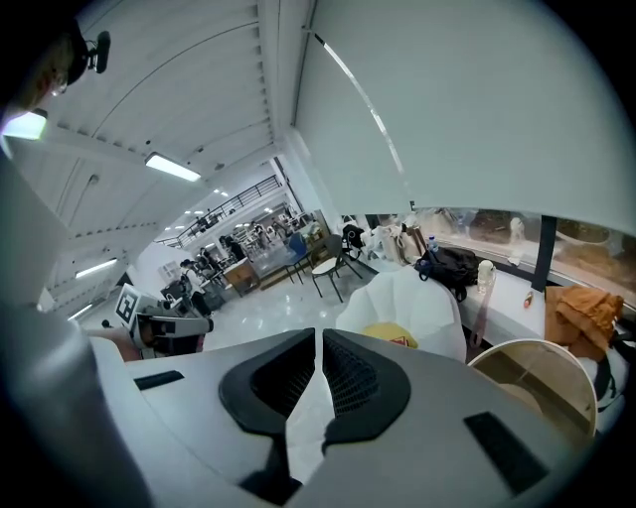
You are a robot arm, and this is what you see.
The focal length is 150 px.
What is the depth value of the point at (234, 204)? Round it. ~3.8 meters
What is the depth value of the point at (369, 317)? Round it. ~1.0 meters
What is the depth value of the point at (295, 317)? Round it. ~1.9 meters
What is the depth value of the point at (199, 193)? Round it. ~2.9 meters
